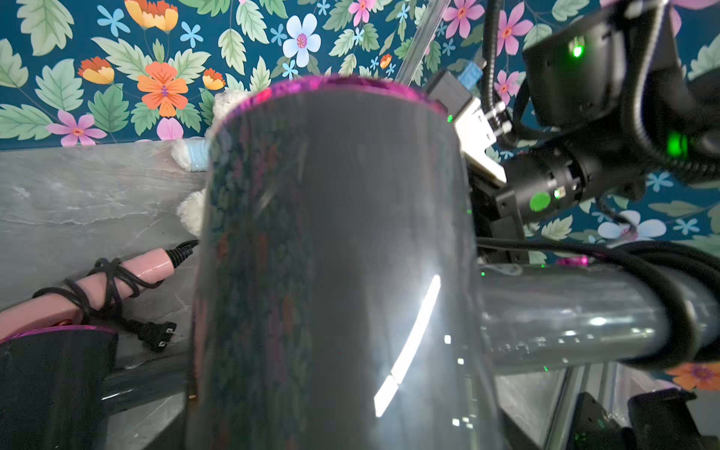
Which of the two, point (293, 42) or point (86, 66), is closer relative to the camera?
point (86, 66)

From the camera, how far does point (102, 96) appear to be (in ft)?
1.261

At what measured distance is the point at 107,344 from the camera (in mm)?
219

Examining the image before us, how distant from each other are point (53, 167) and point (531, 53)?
570mm

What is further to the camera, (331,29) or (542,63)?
(331,29)

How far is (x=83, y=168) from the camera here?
365mm

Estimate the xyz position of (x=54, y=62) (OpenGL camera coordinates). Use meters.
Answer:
(-0.394, 0.208, -0.337)

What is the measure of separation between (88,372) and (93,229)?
195 millimetres

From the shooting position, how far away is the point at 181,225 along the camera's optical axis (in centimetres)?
36.2

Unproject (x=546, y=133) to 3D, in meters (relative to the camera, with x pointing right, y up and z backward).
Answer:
(0.155, 0.068, -0.196)

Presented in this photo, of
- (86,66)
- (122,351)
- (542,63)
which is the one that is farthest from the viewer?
(86,66)

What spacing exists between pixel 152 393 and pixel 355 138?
290mm

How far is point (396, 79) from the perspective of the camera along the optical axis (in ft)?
2.467

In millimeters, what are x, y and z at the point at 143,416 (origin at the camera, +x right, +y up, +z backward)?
(-189, -165, -232)

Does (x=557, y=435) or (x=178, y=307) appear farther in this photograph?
(x=557, y=435)

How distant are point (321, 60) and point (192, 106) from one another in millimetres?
286

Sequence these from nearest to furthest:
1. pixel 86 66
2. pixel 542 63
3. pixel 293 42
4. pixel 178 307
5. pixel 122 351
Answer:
pixel 542 63
pixel 122 351
pixel 178 307
pixel 86 66
pixel 293 42

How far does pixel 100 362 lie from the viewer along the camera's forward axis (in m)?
0.209

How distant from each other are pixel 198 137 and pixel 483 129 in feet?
1.714

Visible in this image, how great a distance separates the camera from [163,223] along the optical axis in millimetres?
355

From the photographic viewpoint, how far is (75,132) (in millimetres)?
392

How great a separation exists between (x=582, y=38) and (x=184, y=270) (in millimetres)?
431

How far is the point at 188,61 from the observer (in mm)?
420
